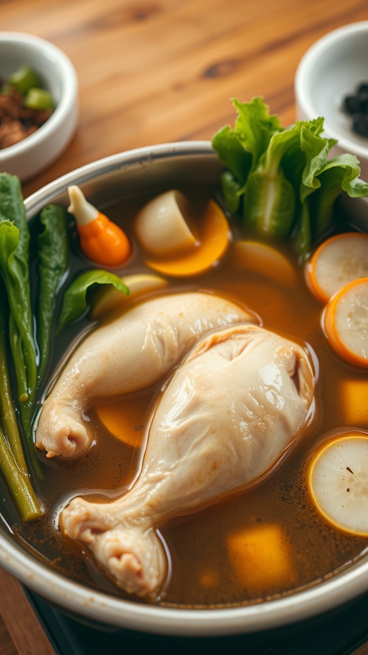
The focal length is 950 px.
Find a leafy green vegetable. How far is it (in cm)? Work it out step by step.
Pixel: (50, 276)
Opposite edges: (38, 382), (55, 206)
Size in pixels = √((55 − 38)² + (382 − 206)²) = 177 px
Actual size ≈ 9.0 cm
Distance = focal length × actual size / size in pixels = 950 × 9.0 / 177 = 48.3 cm
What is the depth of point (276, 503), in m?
0.427
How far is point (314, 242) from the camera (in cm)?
50.6
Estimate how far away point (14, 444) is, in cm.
43.4
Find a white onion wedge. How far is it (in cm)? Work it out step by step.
Pixel: (165, 225)
Opposite edges: (165, 256), (167, 191)
Size in pixels = √((167 − 165)² + (256 − 191)²) = 65 px
Actual size ≈ 3.4 cm
Distance = focal length × actual size / size in pixels = 950 × 3.4 / 65 = 49.7 cm
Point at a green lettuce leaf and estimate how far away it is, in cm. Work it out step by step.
Pixel: (80, 294)
Opposite edges: (56, 329), (110, 272)
Size in pixels = √((110 − 56)² + (329 − 272)²) = 79 px
Actual size ≈ 3.9 cm
Distance = focal length × actual size / size in pixels = 950 × 3.9 / 79 = 46.9 cm
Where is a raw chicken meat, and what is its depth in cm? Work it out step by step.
Pixel: (200, 448)
Opposite edges: (101, 564), (290, 342)
Size in pixels = √((290 − 101)² + (564 − 342)²) = 292 px
Actual size ≈ 12.9 cm
Distance = focal length × actual size / size in pixels = 950 × 12.9 / 292 = 42.0 cm
